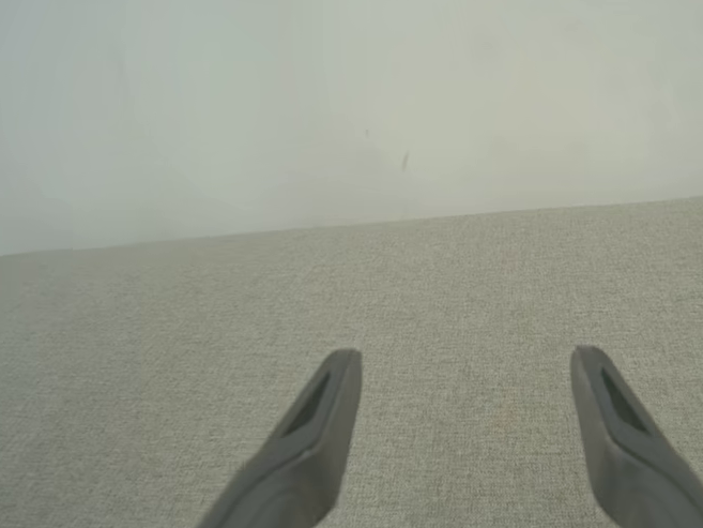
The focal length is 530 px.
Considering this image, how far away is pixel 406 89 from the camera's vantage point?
554mm

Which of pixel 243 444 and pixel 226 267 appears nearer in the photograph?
pixel 243 444

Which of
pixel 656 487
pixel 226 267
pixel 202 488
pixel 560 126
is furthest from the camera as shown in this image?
pixel 560 126

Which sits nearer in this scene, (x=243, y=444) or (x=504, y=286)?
(x=243, y=444)

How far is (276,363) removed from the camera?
298 mm

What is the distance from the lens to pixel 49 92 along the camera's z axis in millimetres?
671

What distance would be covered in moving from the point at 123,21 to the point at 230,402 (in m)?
0.472

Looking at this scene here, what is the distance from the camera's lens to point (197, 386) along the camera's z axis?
0.979 ft

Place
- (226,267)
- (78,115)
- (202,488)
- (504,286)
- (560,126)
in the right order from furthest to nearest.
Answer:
1. (78,115)
2. (560,126)
3. (226,267)
4. (504,286)
5. (202,488)

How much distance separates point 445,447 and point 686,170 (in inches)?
17.89

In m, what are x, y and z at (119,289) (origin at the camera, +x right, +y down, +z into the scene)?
(-0.165, 0.021, 0.431)

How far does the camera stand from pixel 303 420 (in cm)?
9.5

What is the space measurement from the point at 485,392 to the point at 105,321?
26.8 centimetres

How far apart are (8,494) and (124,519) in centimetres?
7.1

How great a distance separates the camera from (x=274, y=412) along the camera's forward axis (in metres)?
0.263

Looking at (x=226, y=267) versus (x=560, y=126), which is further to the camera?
(x=560, y=126)

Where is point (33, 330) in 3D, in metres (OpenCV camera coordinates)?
(-0.208, 0.047, 0.402)

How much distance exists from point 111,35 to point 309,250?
0.345 meters

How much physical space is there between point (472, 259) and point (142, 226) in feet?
1.634

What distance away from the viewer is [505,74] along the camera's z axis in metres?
0.518

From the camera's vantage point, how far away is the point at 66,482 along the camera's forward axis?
26.2 centimetres

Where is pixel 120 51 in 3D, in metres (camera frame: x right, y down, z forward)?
(-0.223, -0.207, 0.624)

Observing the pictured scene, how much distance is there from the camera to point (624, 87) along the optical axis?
487 millimetres
